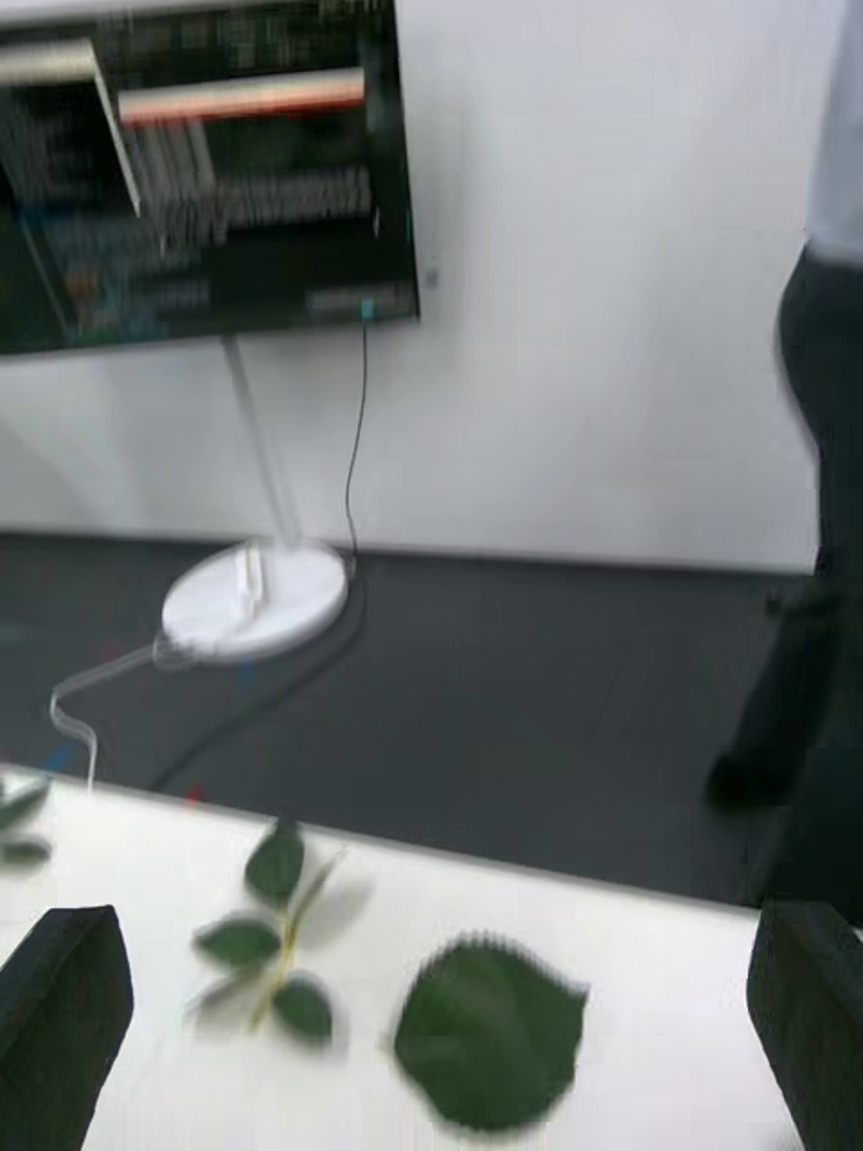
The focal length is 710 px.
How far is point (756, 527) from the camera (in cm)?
183.6
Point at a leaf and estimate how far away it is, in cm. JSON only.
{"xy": [480, 1036], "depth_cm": 35.5}
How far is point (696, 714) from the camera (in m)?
1.562
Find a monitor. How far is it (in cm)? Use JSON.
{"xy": [126, 173], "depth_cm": 143.3}
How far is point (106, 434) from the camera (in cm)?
228.1
